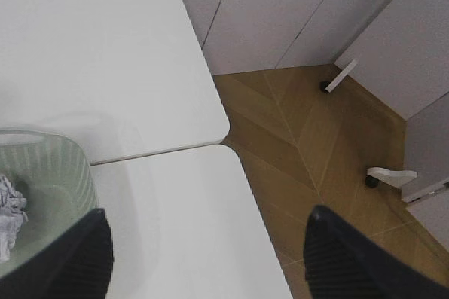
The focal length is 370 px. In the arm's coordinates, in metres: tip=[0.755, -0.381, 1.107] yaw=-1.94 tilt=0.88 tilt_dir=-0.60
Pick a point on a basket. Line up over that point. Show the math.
Basket: pixel (58, 169)
Going straight down, the gripper lands at: (123, 282)
Offset right in the picture ≈ -0.083 m
Offset up in the picture ≈ 0.114 m
Picture right, in the arm's axes = (cos(yaw), sin(yaw)) = (cos(-1.94), sin(-1.94)) = (-0.361, -0.933)
Picture up, in the arm's axes = (-sin(yaw), cos(yaw)) = (0.933, -0.361)
Move = offset right × picture right + offset up × picture up = -0.083 × (-0.361, -0.933) + 0.114 × (0.933, -0.361) = (0.136, 0.036) m
Goal = tip + move = (0.755, -0.381) + (0.136, 0.036) = (0.891, -0.345) m
Length of the move = √(0.136² + 0.036²) = 0.141 m
Already lined up (within 0.02 m)? 0.141 ≥ 0.02, so no
